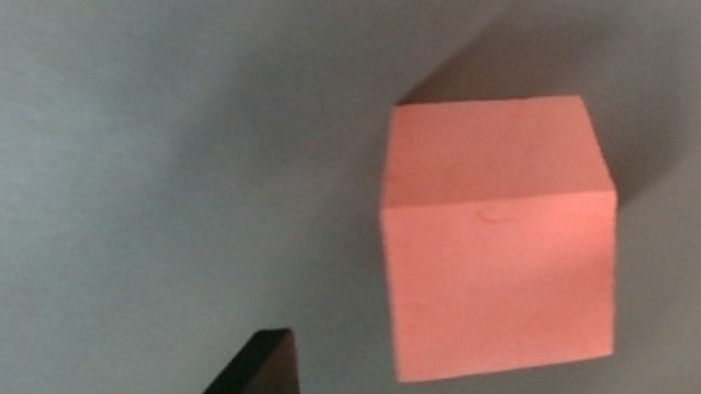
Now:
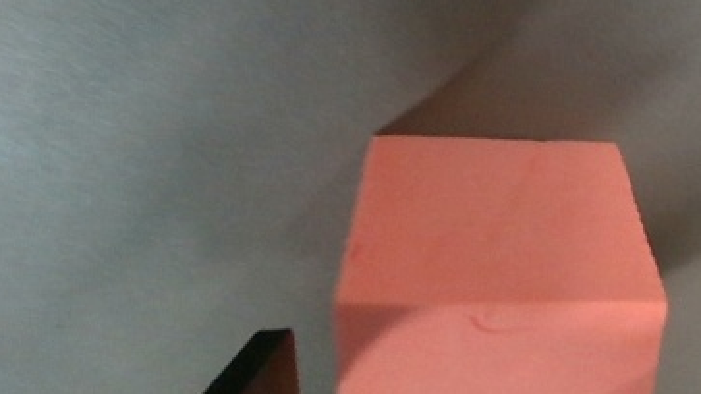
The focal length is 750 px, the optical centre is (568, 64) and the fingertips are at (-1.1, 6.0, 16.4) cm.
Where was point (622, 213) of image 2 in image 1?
[584, 138]
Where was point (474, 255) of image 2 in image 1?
[478, 175]
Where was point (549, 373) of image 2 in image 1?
[538, 250]
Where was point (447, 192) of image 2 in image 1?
[454, 138]
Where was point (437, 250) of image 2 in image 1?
[451, 174]
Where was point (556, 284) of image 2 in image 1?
[537, 185]
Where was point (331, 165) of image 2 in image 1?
[365, 131]
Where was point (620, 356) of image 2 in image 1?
[587, 233]
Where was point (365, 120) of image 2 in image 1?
[388, 95]
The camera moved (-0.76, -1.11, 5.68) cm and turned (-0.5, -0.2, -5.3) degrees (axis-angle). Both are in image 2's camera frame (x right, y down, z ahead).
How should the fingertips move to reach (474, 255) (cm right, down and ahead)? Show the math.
Match in image 1: (478, 175)
Lens distortion: small
Without the rotation = (478, 175) rotated by (0.5, 0.2, 5.3) degrees = (471, 160)
Disparity in y = 160 − 255 = -95 px
Pixels from centre = 160 − 64 = 96 px
Depth = (focal length × move down − pixels from centre × move ahead) ÷ disparity = (750 × (-1.11) − 96 × 5.68) ÷ (-95) = (-832.5 − 545.28) ÷ (-95) = -1377.78 ÷ (-95) = 14.5 cm
Right of the camera = (x − centre x) × depth ÷ focal length = (474 − 568) × 14.5 ÷ 750 = -1.8 cm
Down from the camera = (y − centre y) × depth ÷ focal length = (255 − 64) × 14.5 ÷ 750 = 3.7 cm
Offset = (right, down, depth) − fingertips = (-1.8, 3.7, 14.5) − (-1.1, 6.0, 16.4) = (-0.7, -2.3, -1.9) cm
Between the fingers? no
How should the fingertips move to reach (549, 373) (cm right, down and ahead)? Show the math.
Match in image 1: (538, 250)
Lens distortion: small
Without the rotation = (538, 250) rotated by (0.5, 0.2, 5.3) degrees = (524, 240)
Disparity in y = 240 − 373 = -133 px
Pixels from centre = 240 − 64 = 176 px
Depth = (focal length × move down − pixels from centre × move ahead) ÷ disparity = (750 × (-1.11) − 176 × 5.68) ÷ (-133) = (-832.5 − 999.68) ÷ (-133) = -1832.18 ÷ (-133) = 13.8 cm
Right of the camera = (x − centre x) × depth ÷ focal length = (549 − 568) × 13.8 ÷ 750 = -0.3 cm
Down from the camera = (y − centre y) × depth ÷ focal length = (373 − 64) × 13.8 ÷ 750 = 5.7 cm
Offset = (right, down, depth) − fingertips = (-0.3, 5.7, 13.8) − (-1.1, 6.0, 16.4) = (0.8, -0.3, -2.6) cm
Between the fingers? maybe
